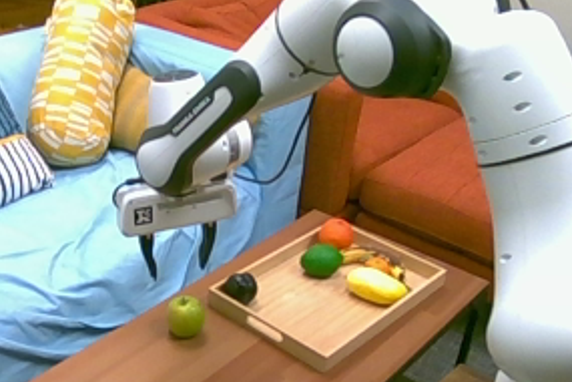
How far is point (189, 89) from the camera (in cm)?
115.2
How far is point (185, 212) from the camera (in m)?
1.297
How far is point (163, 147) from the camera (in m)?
1.075
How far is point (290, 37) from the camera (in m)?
0.920
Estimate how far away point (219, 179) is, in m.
1.268
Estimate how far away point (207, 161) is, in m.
1.106
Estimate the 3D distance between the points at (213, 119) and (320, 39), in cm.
17.0
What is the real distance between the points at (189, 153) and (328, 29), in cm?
24.9
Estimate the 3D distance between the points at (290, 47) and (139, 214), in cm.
42.3
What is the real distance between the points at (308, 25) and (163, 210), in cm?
45.1
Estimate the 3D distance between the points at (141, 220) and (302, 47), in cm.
44.3
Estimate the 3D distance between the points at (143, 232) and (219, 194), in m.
0.140
